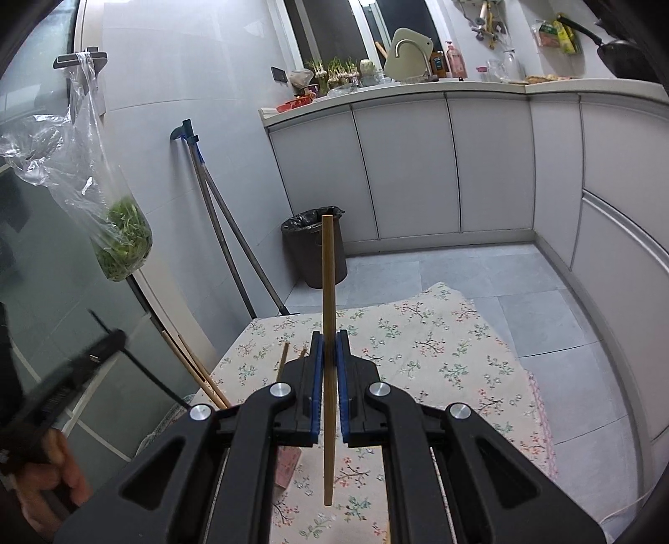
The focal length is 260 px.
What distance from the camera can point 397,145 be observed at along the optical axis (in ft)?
3.157

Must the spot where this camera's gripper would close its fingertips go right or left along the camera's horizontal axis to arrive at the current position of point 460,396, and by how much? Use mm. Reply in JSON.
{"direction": "right", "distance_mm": 191}

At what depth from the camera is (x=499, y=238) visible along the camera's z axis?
41.81 inches

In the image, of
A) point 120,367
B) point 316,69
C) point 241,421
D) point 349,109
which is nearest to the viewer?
point 241,421

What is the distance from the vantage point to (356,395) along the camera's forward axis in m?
0.077

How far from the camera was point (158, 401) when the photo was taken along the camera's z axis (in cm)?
38.7

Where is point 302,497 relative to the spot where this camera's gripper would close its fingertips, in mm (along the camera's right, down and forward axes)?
(-37, 256, 118)

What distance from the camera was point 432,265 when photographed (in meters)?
1.095

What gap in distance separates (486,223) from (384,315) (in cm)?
90.1

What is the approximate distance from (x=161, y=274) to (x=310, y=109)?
91.4 centimetres

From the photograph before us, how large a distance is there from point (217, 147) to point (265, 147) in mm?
335

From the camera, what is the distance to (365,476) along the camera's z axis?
0.261m

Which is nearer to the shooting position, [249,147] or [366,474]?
[366,474]

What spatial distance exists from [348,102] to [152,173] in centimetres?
80.3

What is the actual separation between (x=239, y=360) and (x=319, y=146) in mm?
939

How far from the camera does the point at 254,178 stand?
96.0 centimetres

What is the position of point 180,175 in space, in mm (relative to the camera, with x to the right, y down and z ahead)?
(-423, -287, 600)

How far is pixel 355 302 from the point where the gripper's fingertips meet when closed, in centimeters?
90.6

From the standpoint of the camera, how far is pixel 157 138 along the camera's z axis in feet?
1.641

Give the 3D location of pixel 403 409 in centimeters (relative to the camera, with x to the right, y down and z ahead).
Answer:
(2.2, 3.9, 6.7)

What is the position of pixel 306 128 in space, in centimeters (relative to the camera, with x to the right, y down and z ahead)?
(-10.5, -65.8, 100.6)

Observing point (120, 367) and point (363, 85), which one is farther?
point (363, 85)

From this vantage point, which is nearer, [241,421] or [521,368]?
[241,421]

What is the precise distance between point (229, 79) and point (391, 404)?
1162 mm

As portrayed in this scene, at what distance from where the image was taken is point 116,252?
0.773 feet

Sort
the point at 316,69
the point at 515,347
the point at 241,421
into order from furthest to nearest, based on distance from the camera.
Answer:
the point at 316,69 → the point at 515,347 → the point at 241,421

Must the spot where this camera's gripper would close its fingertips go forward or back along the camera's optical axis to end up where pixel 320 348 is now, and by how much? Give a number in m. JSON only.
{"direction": "back", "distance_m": 0.022}
